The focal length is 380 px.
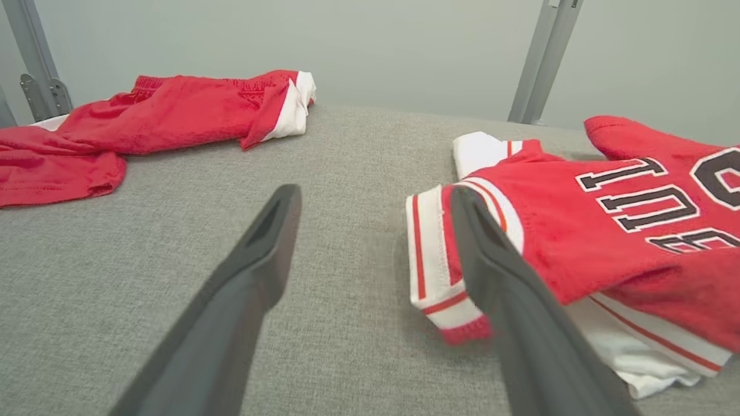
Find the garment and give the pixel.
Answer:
(639,244)

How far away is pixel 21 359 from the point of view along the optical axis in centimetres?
18.2

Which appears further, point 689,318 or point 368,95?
point 368,95

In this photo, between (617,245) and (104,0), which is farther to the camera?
(104,0)

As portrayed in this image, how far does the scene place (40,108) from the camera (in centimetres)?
73.2

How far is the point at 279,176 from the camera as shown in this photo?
1.003 feet

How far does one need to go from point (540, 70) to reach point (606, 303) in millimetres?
638

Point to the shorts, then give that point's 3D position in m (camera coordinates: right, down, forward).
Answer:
(128, 128), at (-0.204, -0.067, 0.302)

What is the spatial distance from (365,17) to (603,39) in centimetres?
44.3

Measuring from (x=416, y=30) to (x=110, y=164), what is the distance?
1.830ft

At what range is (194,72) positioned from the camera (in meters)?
0.725

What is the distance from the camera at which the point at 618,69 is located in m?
0.696

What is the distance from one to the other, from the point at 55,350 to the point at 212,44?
2.149 feet

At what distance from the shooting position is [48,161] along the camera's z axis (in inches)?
11.13

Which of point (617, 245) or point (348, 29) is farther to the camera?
point (348, 29)

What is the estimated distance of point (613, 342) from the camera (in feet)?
0.649

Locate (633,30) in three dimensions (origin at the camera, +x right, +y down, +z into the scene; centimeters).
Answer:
(48.2, -32.5, 65.1)

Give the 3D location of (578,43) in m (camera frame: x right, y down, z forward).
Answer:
(0.390, -0.307, 0.674)

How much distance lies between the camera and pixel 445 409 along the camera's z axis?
0.184 meters
